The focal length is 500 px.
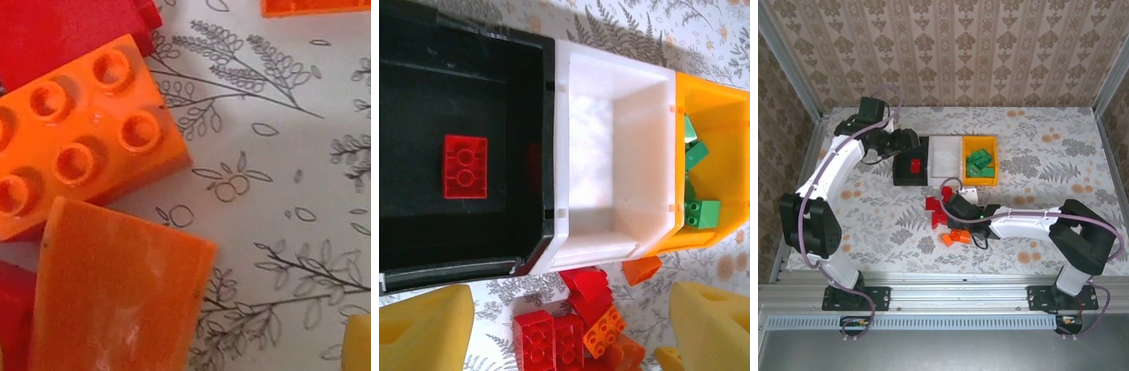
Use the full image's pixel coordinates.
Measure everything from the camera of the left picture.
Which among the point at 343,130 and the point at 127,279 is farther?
the point at 343,130

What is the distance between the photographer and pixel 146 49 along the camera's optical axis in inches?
5.06

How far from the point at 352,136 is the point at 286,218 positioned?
0.087 ft

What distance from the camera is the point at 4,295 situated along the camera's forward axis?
0.099 meters

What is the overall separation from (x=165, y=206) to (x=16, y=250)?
0.134 feet

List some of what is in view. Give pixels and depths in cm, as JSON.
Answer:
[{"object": "orange six-stud brick", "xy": [72, 137], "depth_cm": 11.3}]

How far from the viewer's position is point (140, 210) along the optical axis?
0.130 m

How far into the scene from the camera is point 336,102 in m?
0.129

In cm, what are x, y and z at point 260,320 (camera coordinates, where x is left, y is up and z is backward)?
(-1.8, -3.2, -12.5)

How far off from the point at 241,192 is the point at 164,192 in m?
0.020

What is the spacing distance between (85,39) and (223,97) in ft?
0.126

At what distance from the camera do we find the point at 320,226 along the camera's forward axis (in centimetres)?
12.6

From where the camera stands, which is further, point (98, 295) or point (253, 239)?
point (253, 239)

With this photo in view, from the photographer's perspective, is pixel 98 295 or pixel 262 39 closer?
pixel 98 295

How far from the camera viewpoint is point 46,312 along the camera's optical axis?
9.6 cm

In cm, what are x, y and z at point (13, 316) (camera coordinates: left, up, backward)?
(3.4, -2.5, -9.9)

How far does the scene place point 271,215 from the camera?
0.127m

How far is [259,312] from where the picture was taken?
12.5 centimetres
